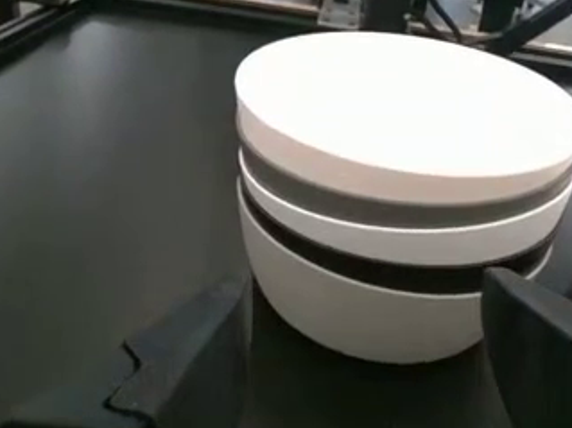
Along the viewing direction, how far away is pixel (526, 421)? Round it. Roughly 0.09m.
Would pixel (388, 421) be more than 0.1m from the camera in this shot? yep
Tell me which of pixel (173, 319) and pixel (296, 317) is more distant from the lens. Pixel (296, 317) is farther.
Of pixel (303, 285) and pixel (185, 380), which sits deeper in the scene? The farther one is pixel (303, 285).
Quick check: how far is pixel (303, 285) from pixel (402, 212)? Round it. Close to 0.06m.
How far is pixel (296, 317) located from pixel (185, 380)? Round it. 0.20m
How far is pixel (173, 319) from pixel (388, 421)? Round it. Just about 0.20m.
